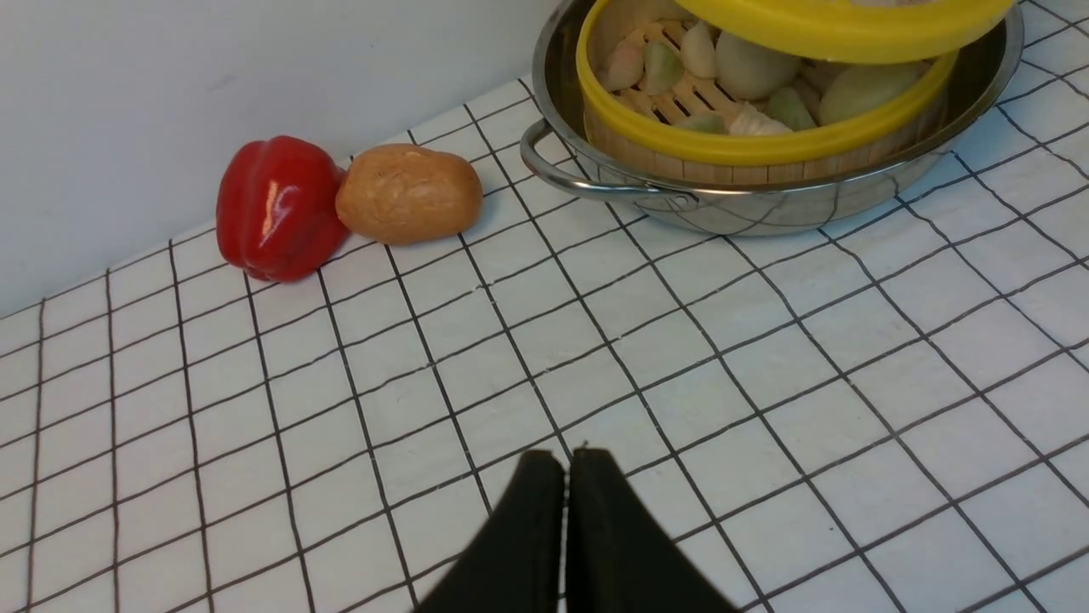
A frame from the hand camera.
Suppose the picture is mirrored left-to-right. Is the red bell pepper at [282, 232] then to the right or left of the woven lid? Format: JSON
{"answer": "right"}
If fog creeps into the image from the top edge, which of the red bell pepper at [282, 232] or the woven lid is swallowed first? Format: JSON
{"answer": "the woven lid"}
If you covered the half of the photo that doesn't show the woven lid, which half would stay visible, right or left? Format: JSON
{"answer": "right"}
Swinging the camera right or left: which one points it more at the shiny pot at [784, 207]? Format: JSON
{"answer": "right"}
